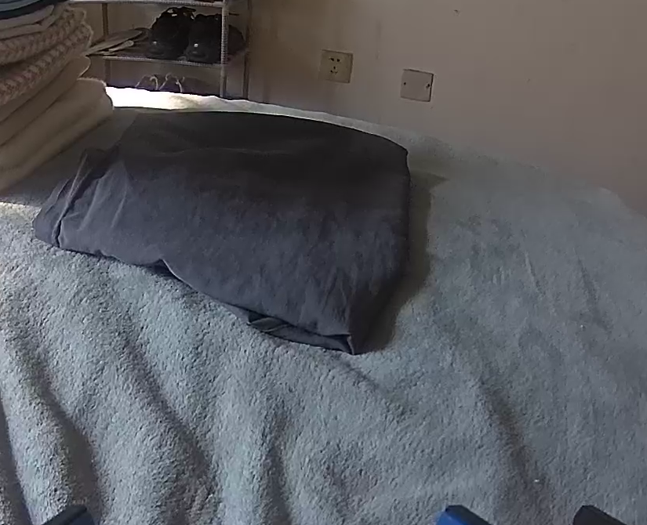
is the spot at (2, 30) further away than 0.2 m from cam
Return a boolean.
true
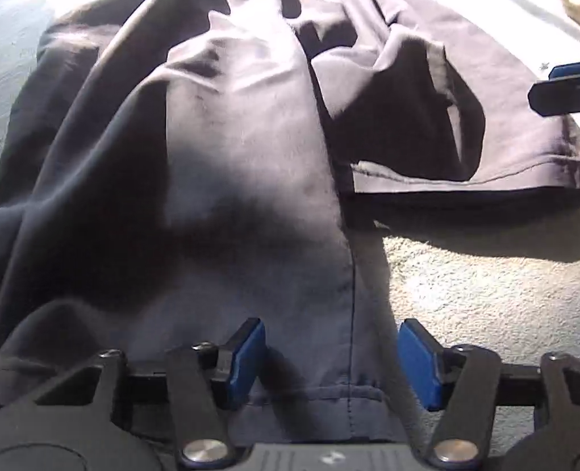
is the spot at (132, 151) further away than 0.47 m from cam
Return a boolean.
false
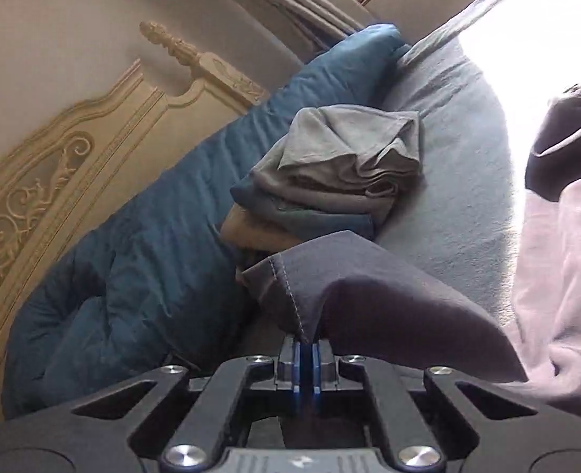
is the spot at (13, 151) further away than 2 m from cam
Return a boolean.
false
